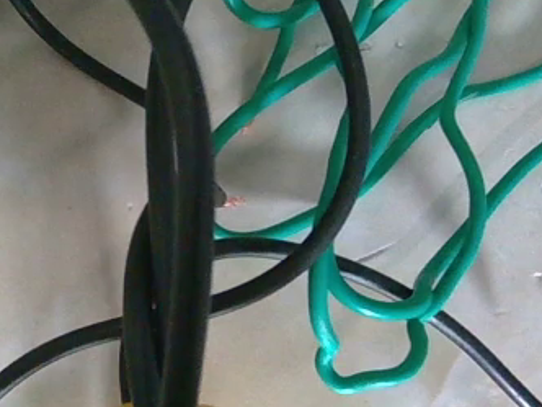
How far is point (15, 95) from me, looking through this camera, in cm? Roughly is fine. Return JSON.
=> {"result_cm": 11}
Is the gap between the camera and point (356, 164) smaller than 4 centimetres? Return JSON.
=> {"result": false}
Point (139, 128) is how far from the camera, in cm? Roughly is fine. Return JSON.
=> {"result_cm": 12}
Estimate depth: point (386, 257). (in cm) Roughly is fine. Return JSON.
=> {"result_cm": 13}
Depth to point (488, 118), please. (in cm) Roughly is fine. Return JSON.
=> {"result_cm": 14}
